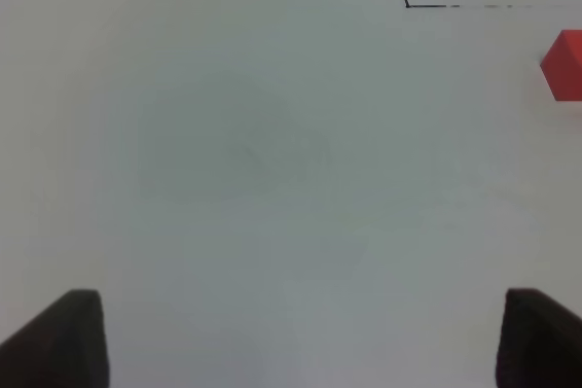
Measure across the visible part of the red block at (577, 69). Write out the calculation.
Real size ≈ 5.5 cm
Edge pixels: (577, 30), (577, 101)
Size in pixels = 101 − 30 = 71 px
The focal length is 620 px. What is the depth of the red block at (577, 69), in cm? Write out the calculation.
Depth = focal length × real size ÷ size in pixels = 620 × 5.5 ÷ 71 = 48.0 cm
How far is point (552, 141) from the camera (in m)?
0.469
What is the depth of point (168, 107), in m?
0.456
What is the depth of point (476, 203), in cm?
42.9
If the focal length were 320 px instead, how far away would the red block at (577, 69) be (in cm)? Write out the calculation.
Depth = focal length × real size ÷ size in pixels = 320 × 5.5 ÷ 71 = 24.8 cm
